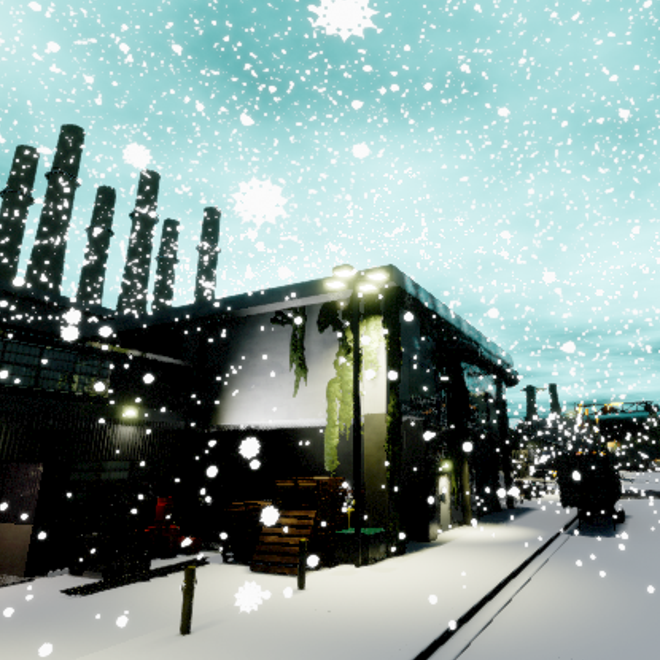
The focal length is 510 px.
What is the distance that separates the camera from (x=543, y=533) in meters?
23.0

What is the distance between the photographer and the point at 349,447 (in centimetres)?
2490

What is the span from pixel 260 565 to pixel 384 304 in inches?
400

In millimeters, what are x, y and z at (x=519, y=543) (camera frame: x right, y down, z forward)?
(7709, 8501, 20544)

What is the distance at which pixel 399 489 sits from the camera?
19257 millimetres

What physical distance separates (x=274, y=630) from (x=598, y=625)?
6.93m

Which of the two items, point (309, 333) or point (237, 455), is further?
point (237, 455)

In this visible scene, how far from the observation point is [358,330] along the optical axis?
61.0ft

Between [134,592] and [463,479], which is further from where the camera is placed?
[463,479]

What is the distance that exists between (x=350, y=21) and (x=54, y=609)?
1615 centimetres

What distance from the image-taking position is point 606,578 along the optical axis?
15.4 m

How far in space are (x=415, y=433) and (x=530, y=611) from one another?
1070 cm

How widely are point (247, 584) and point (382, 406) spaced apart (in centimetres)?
1750

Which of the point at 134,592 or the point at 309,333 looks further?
the point at 309,333

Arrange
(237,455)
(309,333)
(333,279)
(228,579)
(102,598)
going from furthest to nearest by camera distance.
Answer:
(237,455), (309,333), (333,279), (228,579), (102,598)

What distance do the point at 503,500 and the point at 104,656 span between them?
97.7ft

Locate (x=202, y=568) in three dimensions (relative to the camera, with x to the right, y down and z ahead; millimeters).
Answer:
(-4172, 7993, 18329)

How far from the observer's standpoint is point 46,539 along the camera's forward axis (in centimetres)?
1817

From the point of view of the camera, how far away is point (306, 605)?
41.4 ft

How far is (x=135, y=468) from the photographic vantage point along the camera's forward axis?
2147 cm

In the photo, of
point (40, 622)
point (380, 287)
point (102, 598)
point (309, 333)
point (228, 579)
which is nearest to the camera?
point (40, 622)

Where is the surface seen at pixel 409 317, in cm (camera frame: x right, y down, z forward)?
(114, -19, 704)

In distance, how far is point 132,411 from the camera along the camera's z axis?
21190 millimetres
